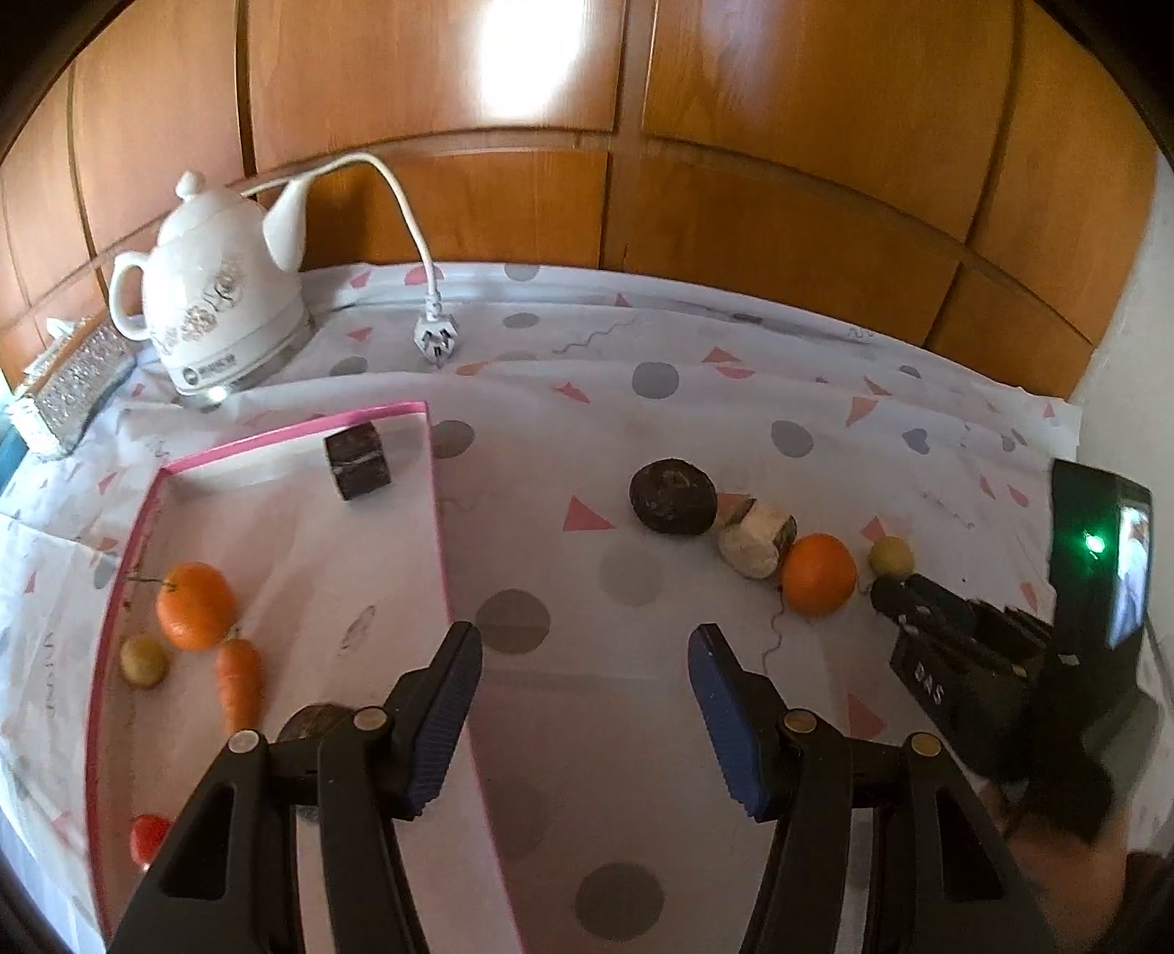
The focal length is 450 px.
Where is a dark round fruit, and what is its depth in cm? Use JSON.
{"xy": [674, 498], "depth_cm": 20.8}
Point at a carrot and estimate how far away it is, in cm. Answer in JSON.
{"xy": [238, 660], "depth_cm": 13.3}
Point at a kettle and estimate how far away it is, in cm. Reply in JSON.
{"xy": [226, 316], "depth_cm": 23.4}
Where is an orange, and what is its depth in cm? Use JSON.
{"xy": [817, 577], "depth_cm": 17.9}
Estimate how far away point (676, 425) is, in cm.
27.1
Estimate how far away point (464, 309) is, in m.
0.354
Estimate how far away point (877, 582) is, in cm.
20.1
